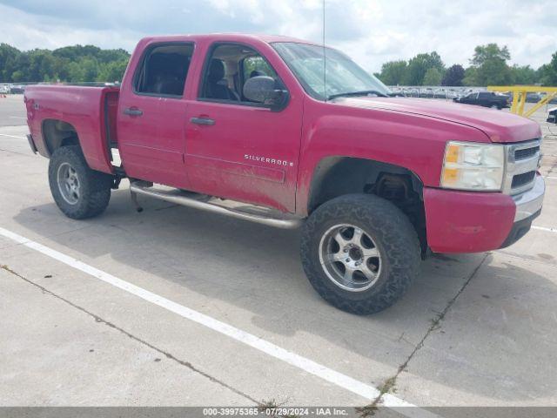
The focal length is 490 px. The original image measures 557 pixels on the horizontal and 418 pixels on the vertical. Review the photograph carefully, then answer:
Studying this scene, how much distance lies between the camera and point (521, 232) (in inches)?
137

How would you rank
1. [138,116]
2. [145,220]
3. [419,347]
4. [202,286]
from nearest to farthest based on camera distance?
[419,347] → [202,286] → [138,116] → [145,220]

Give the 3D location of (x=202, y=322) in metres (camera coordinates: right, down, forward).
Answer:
(-0.55, 0.82, 3.53)

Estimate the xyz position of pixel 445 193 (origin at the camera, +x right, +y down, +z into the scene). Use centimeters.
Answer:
(110, -10, 323)

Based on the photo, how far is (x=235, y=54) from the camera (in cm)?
476

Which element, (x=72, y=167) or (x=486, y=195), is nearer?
(x=486, y=195)

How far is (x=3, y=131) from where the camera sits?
15484 mm

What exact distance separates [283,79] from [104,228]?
2.89 meters

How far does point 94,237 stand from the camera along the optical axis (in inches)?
208

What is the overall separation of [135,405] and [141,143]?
2931 mm

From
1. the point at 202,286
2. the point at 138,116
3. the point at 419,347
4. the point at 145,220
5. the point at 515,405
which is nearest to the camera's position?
the point at 515,405

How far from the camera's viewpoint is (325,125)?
3.64 m

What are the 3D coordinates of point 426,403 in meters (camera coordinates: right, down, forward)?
(0.82, 1.08, 2.73)

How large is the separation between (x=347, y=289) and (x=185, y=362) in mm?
1321

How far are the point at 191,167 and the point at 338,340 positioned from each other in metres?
2.17

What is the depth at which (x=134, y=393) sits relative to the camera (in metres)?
2.74

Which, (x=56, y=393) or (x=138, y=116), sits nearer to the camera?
(x=56, y=393)

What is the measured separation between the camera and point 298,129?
379 cm

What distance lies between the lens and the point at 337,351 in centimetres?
322

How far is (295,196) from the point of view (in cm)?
394

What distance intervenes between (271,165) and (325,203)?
567mm

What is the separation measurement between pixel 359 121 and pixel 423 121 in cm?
46

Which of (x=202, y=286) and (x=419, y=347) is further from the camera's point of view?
(x=202, y=286)
